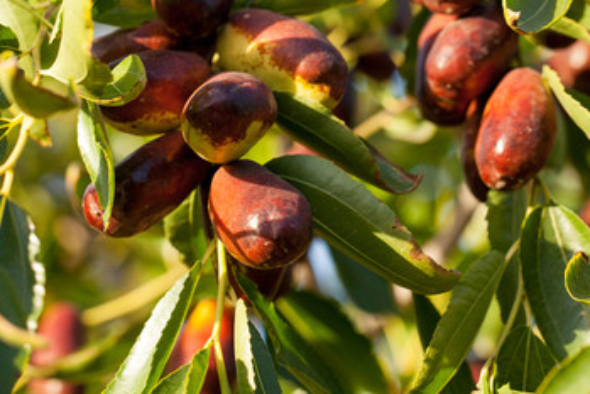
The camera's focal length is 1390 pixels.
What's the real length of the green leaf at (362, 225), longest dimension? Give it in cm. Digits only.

4.5

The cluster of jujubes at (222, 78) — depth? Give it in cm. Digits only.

29.0

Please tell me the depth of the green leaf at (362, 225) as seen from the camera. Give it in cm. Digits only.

29.2

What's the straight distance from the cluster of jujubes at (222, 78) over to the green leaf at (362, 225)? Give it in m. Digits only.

0.043

